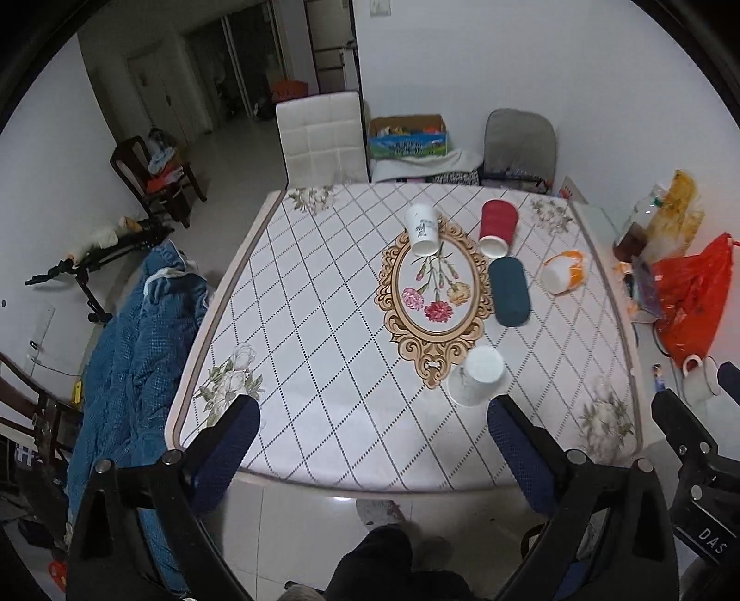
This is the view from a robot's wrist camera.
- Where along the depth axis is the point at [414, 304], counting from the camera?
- It's about 522 mm away.
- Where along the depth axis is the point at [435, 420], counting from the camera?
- It's about 409 mm away.
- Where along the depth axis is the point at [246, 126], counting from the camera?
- It's about 3366 mm away.
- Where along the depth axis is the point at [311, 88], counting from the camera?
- It's about 2957 mm away.
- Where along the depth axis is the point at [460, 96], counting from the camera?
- It's about 1038 mm away.
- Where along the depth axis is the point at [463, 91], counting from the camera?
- It's about 1009 mm away.
